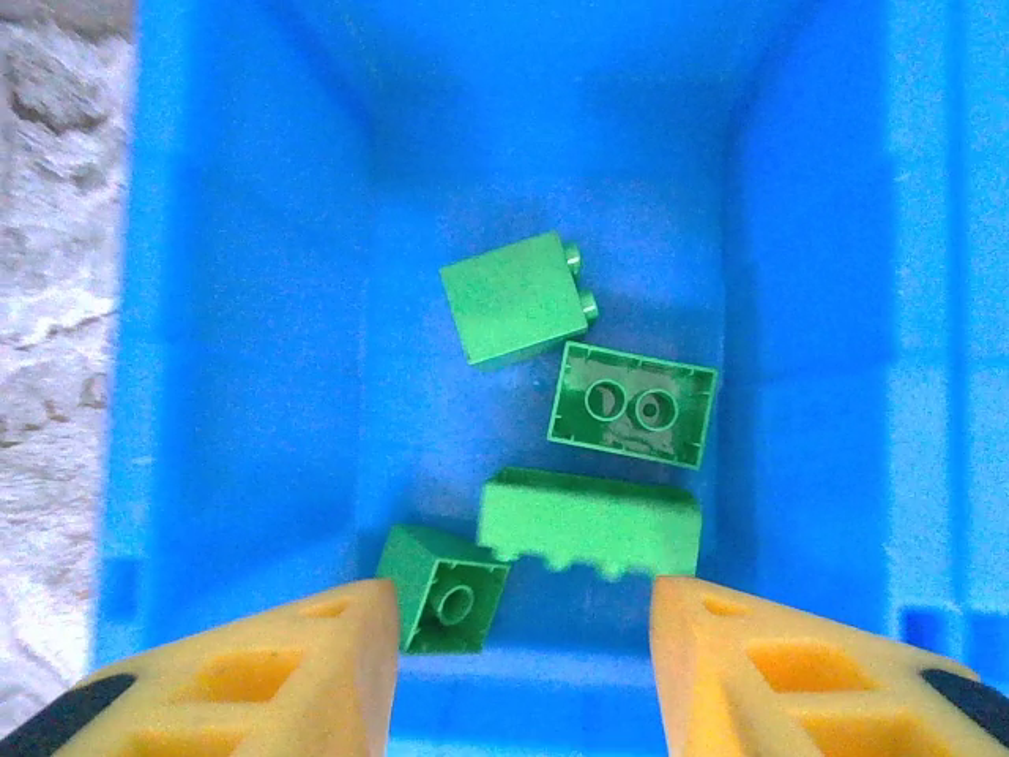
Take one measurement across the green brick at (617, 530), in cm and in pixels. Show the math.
Actual size ≈ 6.3 cm
Edge pixels: (481, 512), (699, 541)
Size in pixels = sqrt((699 - 481)^2 + (541 - 512)^2) = 220 px
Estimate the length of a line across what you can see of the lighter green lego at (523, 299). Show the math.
Actual size ≈ 3.8 cm
Edge pixels: (456, 322), (575, 282)
Size in pixels = sqrt((575 - 456)^2 + (322 - 282)^2) = 126 px
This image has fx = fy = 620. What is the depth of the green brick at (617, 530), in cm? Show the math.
Depth = focal length * actual size / size in pixels = 620 * 6.3 / 220 = 17.8 cm
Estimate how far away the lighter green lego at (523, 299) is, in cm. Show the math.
Depth = focal length * actual size / size in pixels = 620 * 3.8 / 126 = 18.7 cm
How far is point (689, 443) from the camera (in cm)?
19.5
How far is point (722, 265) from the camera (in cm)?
21.4
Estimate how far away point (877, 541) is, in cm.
10.8
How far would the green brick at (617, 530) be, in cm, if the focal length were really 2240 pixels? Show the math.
Depth = focal length * actual size / size in pixels = 2240 * 6.3 / 220 = 64.1 cm
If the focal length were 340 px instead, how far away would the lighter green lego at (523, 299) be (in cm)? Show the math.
Depth = focal length * actual size / size in pixels = 340 * 3.8 / 126 = 10.3 cm
